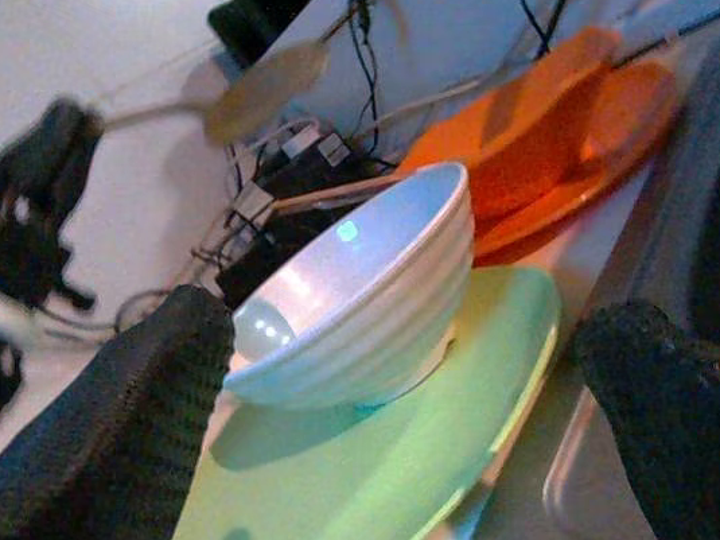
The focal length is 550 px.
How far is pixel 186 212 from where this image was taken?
2.647 ft

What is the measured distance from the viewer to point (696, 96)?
13.08 inches

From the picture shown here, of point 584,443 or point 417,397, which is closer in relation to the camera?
point 584,443

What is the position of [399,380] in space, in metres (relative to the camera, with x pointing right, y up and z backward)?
(0.018, -0.050, -0.244)

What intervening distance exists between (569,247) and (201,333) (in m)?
0.242

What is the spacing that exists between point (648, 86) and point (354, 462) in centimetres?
30.6

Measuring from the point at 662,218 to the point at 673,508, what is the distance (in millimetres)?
210

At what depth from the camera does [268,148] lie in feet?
2.603

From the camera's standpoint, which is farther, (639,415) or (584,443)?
(584,443)

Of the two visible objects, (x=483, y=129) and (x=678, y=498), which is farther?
(x=483, y=129)

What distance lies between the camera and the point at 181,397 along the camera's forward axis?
0.257 ft

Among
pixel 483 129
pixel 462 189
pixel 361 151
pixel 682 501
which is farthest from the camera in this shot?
pixel 361 151

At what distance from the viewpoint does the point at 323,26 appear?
0.641 metres

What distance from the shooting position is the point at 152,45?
81.6 cm

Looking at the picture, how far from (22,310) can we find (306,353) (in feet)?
0.467

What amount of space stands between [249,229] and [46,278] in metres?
0.544

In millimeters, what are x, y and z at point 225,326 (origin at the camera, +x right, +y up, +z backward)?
(-23, -10, -94)

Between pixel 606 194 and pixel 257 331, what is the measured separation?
0.711 feet

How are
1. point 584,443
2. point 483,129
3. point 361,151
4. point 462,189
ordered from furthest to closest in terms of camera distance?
point 361,151
point 483,129
point 462,189
point 584,443

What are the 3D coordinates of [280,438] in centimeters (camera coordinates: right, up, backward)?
(-4.3, -9.1, -29.2)

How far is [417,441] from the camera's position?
0.214 m

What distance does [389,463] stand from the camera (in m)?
0.214

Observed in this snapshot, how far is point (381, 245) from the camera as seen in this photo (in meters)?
0.312
